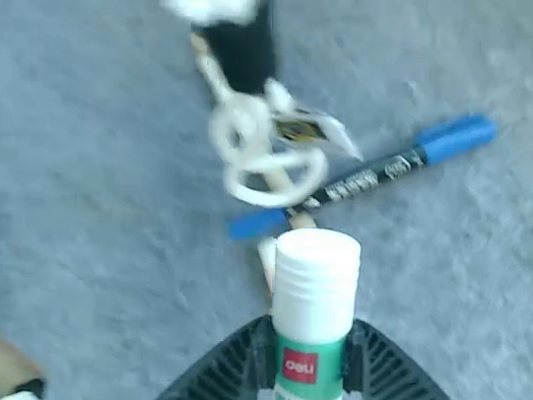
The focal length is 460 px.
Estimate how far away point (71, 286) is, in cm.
23.6
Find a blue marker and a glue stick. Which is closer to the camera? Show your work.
Blue marker: at (374, 176), depth: about 23.4 cm
Glue stick: at (316, 289), depth: about 10.9 cm
Compare the depths: 10.9 < 23.4
Closer: glue stick
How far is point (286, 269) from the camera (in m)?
0.110
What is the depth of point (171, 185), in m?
0.240
